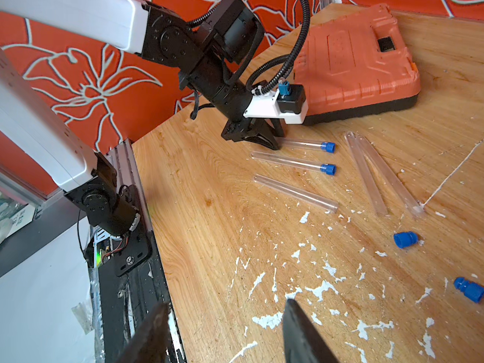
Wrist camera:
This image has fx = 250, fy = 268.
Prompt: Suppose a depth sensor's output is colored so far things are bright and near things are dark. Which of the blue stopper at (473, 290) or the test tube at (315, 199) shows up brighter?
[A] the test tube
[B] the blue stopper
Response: A

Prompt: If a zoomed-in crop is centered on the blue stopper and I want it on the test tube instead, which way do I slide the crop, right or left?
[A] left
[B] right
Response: A

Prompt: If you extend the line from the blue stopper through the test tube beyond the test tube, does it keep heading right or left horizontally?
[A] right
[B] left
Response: B

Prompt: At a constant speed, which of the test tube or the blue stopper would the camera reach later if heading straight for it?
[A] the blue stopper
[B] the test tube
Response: B

